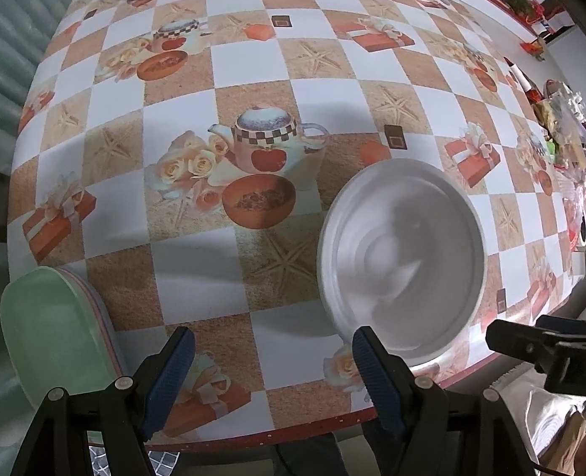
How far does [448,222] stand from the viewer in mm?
175

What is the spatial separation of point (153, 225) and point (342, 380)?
0.189 meters

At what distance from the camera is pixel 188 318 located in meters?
0.170

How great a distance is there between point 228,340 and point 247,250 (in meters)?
0.067

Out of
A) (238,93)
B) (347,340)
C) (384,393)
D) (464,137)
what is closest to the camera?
(384,393)

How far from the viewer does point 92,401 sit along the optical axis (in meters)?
0.053

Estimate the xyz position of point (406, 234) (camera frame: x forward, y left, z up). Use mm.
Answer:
(190, -89, 4)

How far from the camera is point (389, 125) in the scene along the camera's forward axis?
0.685 ft

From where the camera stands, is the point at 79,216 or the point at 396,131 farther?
the point at 396,131

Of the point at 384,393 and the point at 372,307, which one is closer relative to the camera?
the point at 384,393

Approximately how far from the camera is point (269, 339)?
0.177m

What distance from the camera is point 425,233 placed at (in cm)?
18.8

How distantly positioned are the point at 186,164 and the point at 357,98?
15.8 cm

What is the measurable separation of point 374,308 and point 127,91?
290mm

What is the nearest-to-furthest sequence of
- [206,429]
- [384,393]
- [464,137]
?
[384,393] < [206,429] < [464,137]

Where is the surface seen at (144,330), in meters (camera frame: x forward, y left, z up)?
(0.164, 0.112, -0.068)

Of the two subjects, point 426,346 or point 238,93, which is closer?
point 426,346

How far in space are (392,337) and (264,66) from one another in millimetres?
247

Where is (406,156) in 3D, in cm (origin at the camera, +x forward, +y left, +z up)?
(20.7, -10.1, 7.3)

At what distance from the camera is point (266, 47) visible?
202mm

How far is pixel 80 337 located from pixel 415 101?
14.96 inches

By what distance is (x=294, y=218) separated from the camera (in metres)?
0.188

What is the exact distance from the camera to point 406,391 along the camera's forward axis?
0.217 feet
